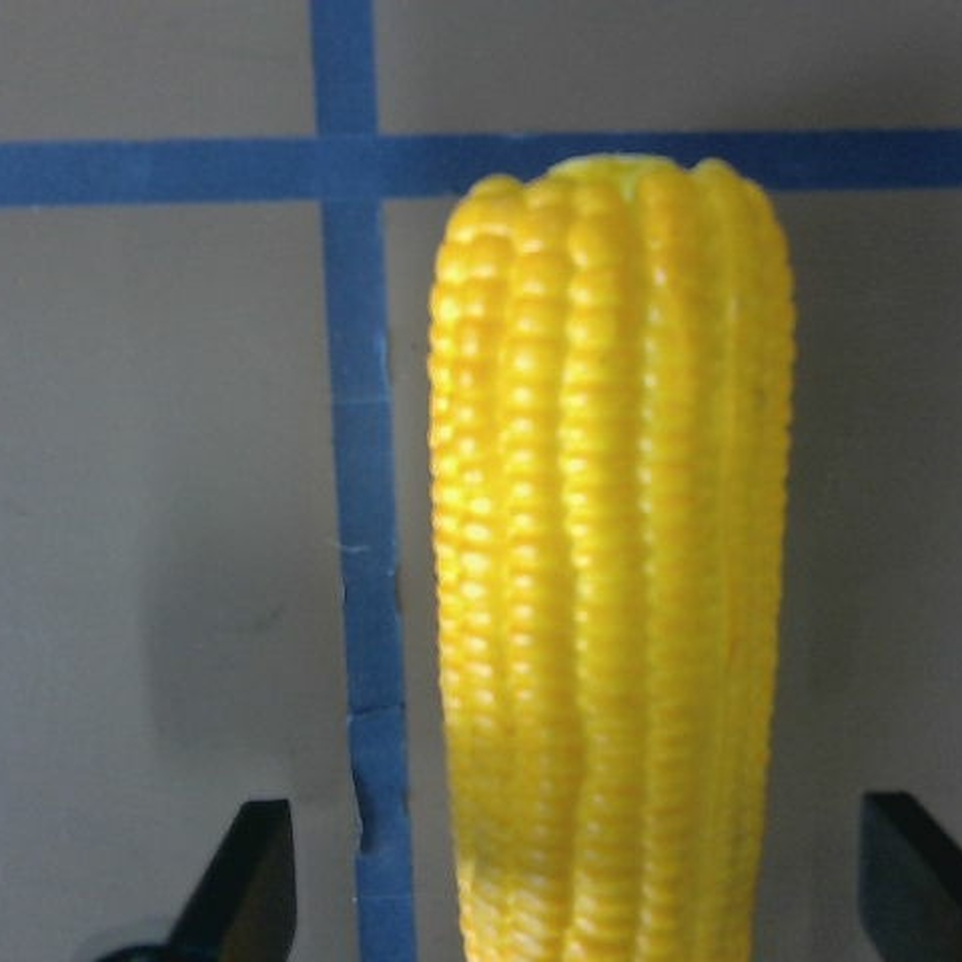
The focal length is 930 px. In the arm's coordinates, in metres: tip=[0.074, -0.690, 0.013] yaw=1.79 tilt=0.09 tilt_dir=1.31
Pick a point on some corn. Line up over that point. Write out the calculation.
Corn: pixel (614, 329)
Spot straight below the gripper: (568, 817)
Gap right in the picture ≈ 0.000 m
Gap up in the picture ≈ 0.083 m
Picture right, in the arm's axes = (cos(yaw), sin(yaw)) = (cos(1.79), sin(1.79)) = (-0.217, 0.976)
Picture up, in the arm's axes = (-sin(yaw), cos(yaw)) = (-0.976, -0.217)
Move = gap right × picture right + gap up × picture up = 0.000 × (-0.217, 0.976) + 0.083 × (-0.976, -0.217) = (-0.081, -0.018) m
Target = tip + move = (0.074, -0.690) + (-0.081, -0.018) = (-0.007, -0.708) m
Length of the move = √((-0.081)² + (-0.018)²) = 0.083 m
Lined up before moving (within 0.02 m)? 0.083 ≥ 0.02, so no
